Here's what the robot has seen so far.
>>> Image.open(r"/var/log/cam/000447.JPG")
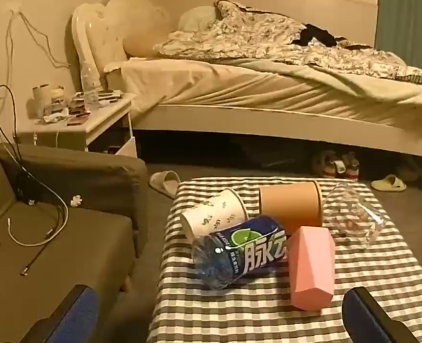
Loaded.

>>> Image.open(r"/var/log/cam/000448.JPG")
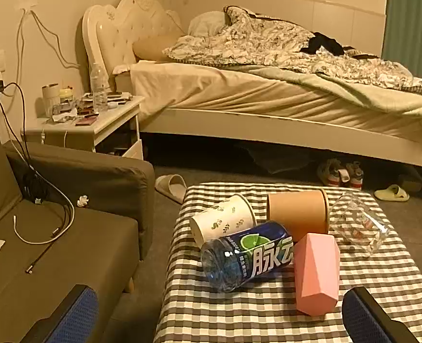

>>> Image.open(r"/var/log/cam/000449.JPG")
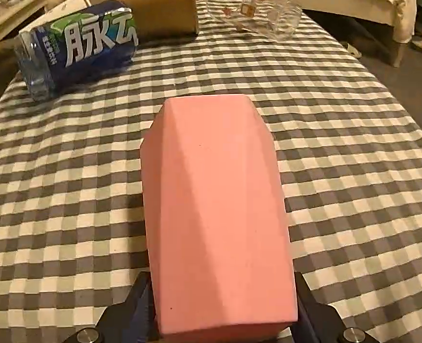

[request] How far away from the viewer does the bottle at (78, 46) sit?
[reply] 0.223 meters from the camera.
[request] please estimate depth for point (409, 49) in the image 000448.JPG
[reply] Approximately 2.405 meters.
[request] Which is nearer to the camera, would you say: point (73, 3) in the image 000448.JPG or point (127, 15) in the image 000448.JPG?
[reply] Point (73, 3) in the image 000448.JPG is nearer.
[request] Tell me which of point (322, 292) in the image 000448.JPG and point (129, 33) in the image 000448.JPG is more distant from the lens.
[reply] That's point (129, 33) in the image 000448.JPG.
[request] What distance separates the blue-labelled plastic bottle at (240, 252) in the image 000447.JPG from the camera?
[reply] Roughly 0.339 meters from the viewpoint.
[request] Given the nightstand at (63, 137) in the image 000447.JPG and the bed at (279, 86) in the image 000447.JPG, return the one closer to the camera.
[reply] The nightstand is the nearer one.
